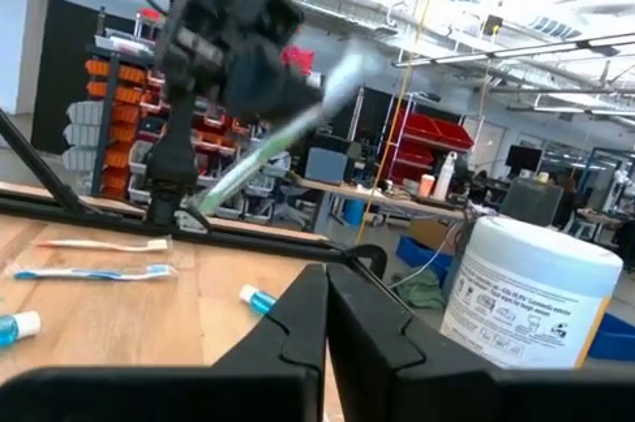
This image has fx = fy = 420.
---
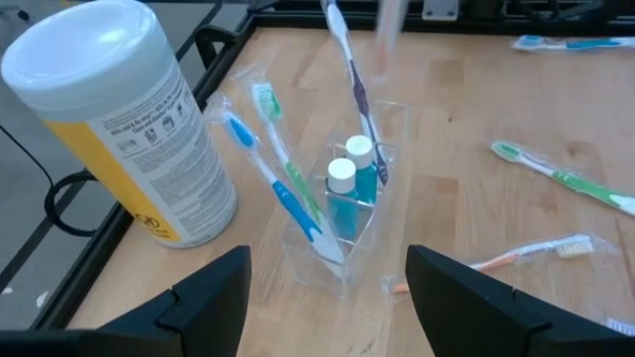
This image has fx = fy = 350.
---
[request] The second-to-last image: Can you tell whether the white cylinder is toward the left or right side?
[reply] Right
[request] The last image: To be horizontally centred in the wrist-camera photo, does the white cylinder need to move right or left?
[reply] Right
